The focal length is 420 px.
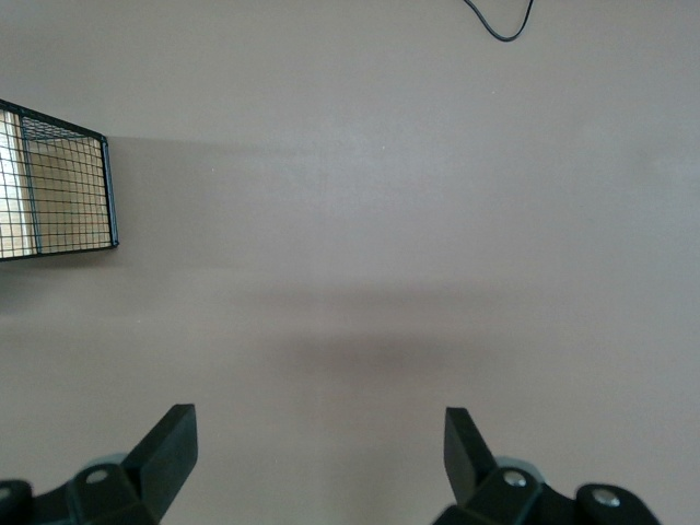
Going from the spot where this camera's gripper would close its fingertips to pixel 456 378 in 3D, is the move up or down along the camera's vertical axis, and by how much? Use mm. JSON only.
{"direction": "down", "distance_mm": 107}

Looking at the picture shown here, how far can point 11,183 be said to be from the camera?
0.44 m

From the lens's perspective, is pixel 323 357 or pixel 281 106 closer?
pixel 281 106

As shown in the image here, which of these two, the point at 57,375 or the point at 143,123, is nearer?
the point at 143,123

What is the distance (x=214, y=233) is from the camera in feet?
1.96

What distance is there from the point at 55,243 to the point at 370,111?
0.45m

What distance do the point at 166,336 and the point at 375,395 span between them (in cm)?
31.7

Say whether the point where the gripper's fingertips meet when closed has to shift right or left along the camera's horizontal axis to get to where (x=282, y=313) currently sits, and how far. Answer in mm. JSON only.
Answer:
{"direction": "left", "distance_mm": 89}

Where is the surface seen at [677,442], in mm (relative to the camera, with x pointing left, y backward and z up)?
(-476, -615, -261)

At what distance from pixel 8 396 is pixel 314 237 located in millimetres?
523

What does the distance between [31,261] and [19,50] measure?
0.29m

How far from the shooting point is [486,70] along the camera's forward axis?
0.56 meters

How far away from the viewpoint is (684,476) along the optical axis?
0.62 m

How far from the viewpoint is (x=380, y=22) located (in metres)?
0.56

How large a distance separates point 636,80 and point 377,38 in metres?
0.35

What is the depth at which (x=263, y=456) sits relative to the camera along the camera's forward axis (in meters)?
0.63

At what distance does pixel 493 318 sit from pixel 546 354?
9.4 centimetres

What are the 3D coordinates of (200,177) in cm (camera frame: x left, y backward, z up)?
(21.2, -58.8, 12.0)

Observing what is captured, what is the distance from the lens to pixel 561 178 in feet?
1.89

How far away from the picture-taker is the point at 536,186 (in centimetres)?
57.8

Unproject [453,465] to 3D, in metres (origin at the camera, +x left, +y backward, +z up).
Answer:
(-0.032, -0.133, -0.064)

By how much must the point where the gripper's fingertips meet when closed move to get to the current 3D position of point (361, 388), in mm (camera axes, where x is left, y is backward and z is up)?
(-23, -453, -122)

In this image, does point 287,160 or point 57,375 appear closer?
point 287,160

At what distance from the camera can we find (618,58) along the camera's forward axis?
0.56 meters

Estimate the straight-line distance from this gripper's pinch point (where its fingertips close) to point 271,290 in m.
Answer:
0.45
